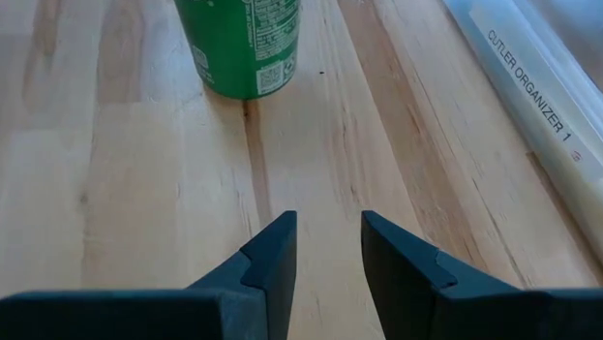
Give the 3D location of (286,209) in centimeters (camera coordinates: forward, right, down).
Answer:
(17.3, -0.9, 2.2)

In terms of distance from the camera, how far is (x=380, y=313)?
0.287 feet

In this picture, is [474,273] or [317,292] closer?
[474,273]

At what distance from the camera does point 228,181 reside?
0.178m

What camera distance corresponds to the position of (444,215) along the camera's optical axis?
17.8cm

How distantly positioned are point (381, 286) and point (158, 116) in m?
0.168

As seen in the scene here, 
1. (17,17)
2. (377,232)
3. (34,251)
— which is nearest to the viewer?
(377,232)

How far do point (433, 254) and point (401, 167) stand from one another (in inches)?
4.82

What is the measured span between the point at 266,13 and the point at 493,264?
0.568 feet

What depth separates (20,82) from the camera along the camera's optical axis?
0.198 metres

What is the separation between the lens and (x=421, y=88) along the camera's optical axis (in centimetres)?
21.7

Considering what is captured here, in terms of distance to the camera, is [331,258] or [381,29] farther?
[381,29]

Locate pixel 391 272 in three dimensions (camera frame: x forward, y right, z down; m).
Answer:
(0.079, 0.023, 0.026)

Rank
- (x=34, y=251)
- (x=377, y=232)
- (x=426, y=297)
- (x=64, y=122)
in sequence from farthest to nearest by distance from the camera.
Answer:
(x=64, y=122)
(x=34, y=251)
(x=377, y=232)
(x=426, y=297)

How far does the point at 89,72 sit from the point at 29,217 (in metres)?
0.099

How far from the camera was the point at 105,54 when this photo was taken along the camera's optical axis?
0.696 feet

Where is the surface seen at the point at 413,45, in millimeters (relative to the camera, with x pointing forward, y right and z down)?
(235, 85, -94)

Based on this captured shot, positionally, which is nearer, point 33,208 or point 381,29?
point 33,208

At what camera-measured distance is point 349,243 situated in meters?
0.168

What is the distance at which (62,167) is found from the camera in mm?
175

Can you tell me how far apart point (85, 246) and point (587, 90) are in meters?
0.264

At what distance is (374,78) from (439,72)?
5.0cm

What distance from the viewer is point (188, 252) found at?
0.525 feet
